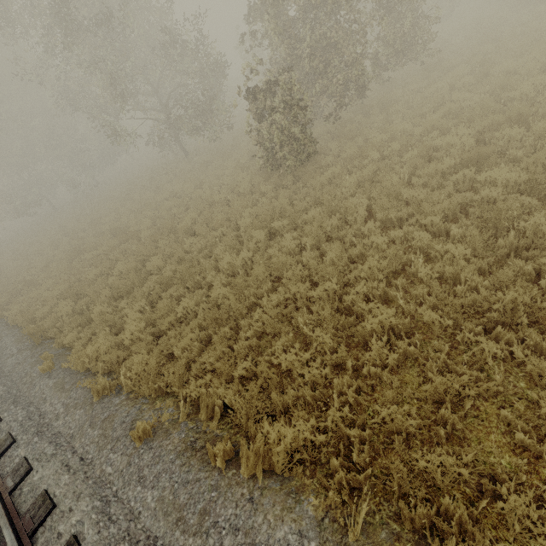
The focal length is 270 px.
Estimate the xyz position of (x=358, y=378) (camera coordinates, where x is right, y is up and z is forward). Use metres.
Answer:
(1.40, -1.72, 4.45)

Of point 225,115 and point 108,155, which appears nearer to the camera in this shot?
point 225,115

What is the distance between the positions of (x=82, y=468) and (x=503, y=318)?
7.16 m

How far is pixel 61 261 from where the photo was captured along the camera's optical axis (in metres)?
15.7

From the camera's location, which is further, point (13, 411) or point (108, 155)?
point (108, 155)

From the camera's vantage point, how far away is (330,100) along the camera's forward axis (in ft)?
42.1

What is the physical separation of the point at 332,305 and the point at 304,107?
733 cm

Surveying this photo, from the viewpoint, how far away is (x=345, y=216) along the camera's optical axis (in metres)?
7.86

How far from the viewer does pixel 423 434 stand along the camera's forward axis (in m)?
3.58

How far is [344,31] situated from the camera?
10.8m

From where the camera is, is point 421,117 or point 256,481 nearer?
point 256,481

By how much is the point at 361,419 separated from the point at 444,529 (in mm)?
1297

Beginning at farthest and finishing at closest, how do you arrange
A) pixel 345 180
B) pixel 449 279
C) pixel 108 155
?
pixel 108 155
pixel 345 180
pixel 449 279

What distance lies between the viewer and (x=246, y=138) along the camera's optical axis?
64.9 feet

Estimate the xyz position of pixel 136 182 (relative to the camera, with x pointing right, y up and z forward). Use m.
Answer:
(-12.66, 8.32, 25.23)

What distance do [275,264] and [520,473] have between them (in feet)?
17.0

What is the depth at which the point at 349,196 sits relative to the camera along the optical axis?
27.7 ft

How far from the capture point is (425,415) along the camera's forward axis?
372 cm

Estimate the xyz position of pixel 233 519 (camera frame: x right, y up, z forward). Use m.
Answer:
(-0.48, -2.98, 3.29)

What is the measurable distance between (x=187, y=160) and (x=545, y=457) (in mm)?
23765

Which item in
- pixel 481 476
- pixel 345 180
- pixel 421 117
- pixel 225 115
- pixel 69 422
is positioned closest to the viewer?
pixel 481 476

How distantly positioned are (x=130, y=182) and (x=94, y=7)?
1240 centimetres

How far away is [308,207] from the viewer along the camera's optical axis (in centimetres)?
891
